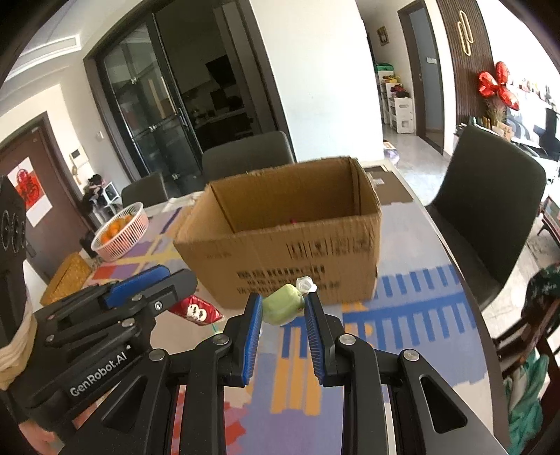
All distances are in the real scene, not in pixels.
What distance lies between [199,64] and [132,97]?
6.553 ft

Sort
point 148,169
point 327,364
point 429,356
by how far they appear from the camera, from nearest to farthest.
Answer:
1. point 327,364
2. point 429,356
3. point 148,169

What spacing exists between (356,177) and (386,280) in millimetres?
157

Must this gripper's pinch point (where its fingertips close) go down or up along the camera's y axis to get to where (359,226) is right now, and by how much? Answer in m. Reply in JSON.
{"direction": "up", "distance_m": 0.050}

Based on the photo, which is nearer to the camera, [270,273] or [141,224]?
[270,273]

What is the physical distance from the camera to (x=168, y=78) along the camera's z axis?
109.8 cm

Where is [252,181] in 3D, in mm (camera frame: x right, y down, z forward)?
(-48, -92, 325)

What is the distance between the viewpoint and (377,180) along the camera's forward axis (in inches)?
19.86

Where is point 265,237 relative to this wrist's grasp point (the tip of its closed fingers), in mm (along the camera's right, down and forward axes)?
(-18, -40, 76)

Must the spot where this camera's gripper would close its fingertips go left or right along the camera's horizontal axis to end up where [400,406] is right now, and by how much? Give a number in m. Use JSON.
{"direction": "right", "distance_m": 0.039}

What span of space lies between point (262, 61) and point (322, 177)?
1168mm

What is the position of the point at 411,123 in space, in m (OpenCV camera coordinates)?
(2.027, -1.856, 2.599)

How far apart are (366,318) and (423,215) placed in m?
0.254

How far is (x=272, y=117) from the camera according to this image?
1312 millimetres

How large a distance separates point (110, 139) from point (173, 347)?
6.821 ft

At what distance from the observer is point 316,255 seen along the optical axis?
216mm

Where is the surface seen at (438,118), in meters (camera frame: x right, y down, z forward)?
(2.209, -1.746, 2.102)

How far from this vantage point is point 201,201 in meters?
0.304

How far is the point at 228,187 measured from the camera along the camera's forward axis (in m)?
0.335

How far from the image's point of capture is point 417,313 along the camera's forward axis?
0.240 m

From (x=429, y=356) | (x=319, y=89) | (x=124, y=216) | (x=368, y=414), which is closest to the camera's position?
(x=368, y=414)

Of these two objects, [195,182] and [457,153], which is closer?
[457,153]

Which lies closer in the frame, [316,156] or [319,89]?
[319,89]

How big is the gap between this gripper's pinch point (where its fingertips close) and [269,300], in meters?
0.011

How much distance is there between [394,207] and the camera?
0.409 meters

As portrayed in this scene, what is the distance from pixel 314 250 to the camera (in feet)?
0.695

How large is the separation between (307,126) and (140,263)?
1190mm
